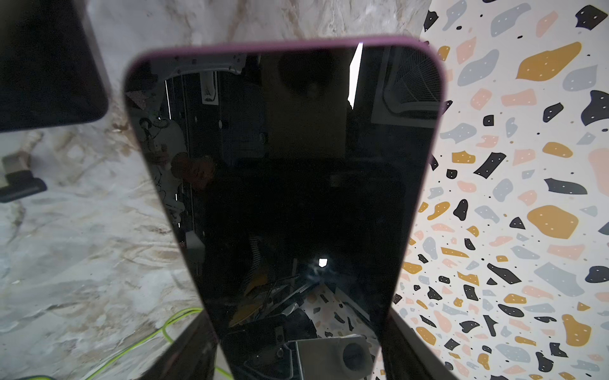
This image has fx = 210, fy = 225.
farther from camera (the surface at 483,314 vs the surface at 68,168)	the surface at 483,314
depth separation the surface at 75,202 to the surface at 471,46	9.0 in
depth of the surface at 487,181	16.8 in
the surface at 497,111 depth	14.8 in
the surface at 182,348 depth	2.7 in
